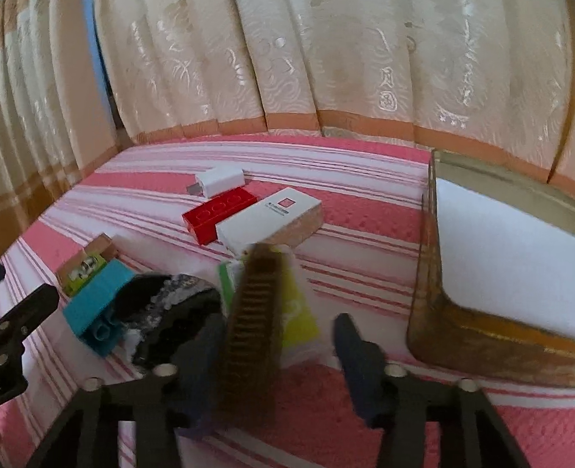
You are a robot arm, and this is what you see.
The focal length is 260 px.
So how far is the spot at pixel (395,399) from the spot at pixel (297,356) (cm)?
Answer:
roughly 6.6 cm
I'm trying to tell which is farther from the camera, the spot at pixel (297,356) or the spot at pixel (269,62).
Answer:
The spot at pixel (269,62), by depth.
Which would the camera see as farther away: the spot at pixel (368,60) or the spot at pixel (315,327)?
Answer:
Probably the spot at pixel (368,60).
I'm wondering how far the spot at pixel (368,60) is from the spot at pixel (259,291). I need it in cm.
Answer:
It comes to 34.5 cm.
